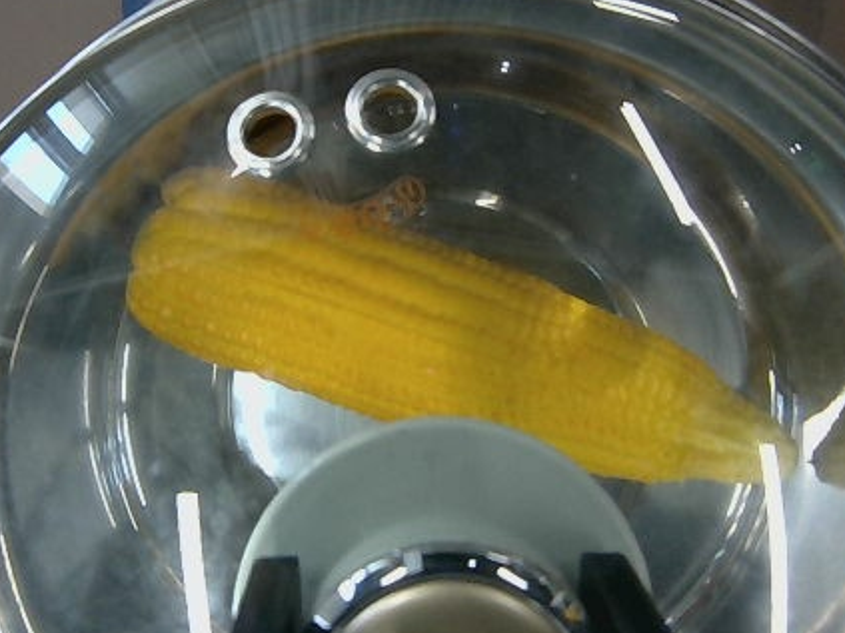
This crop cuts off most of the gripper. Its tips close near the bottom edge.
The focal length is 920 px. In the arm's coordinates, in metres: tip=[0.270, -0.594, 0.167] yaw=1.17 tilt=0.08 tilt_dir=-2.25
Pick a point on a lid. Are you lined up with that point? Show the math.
Lid: at (26, 382)
Where the gripper would land: (438, 604)
Error right in the picture: about -0.100 m
Error up in the picture: about 0.026 m
Picture right, in the arm's axes = (cos(yaw), sin(yaw)) = (cos(1.17), sin(1.17)) = (0.390, 0.921)
Picture up, in the arm's axes = (-sin(yaw), cos(yaw)) = (-0.921, 0.390)
Move = error right * picture right + error up * picture up = -0.100 * (0.390, 0.921) + 0.026 * (-0.921, 0.390) = (-0.063, -0.082) m
Goal = tip + move = (0.270, -0.594) + (-0.063, -0.082) = (0.207, -0.676) m
Length of the move = sqrt((-0.063)^2 + (-0.082)^2) = 0.103 m
Lined up (within 0.02 m)? 0.103 >= 0.02, so no
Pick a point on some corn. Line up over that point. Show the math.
Corn: at (404, 334)
Where the gripper would land: (438, 604)
Error right in the picture: about -0.008 m
Error up in the picture: about 0.037 m
Picture right, in the arm's axes = (cos(yaw), sin(yaw)) = (cos(1.17), sin(1.17)) = (0.390, 0.921)
Picture up, in the arm's axes = (-sin(yaw), cos(yaw)) = (-0.921, 0.390)
Move = error right * picture right + error up * picture up = -0.008 * (0.390, 0.921) + 0.037 * (-0.921, 0.390) = (-0.037, 0.007) m
Goal = tip + move = (0.270, -0.594) + (-0.037, 0.007) = (0.233, -0.587) m
Length of the move = sqrt((-0.037)^2 + 0.007^2) = 0.038 m
Already lined up (within 0.02 m)? 0.038 >= 0.02, so no
